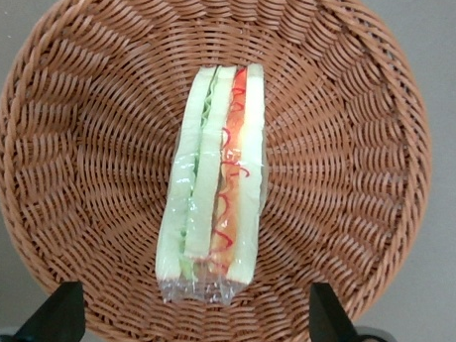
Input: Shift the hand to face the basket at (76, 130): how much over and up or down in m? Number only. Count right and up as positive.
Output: -0.10, 0.06
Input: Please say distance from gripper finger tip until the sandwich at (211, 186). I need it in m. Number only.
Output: 0.06
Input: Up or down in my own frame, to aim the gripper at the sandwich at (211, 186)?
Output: up
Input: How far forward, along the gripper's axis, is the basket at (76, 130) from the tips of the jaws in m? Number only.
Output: 0.14
